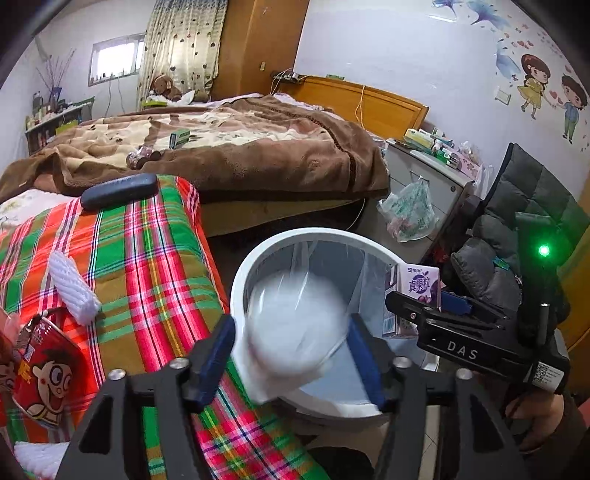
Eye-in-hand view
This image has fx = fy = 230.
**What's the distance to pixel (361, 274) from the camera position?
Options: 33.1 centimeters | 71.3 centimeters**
33.1 centimeters

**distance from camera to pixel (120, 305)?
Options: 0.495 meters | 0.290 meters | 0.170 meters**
0.170 meters

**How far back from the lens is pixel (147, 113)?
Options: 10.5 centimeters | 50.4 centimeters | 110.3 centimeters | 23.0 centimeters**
110.3 centimeters

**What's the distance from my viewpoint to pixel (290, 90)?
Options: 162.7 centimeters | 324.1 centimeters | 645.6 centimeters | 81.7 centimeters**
162.7 centimeters

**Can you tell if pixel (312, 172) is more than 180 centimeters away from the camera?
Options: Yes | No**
No

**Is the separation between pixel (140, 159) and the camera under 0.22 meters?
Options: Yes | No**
No

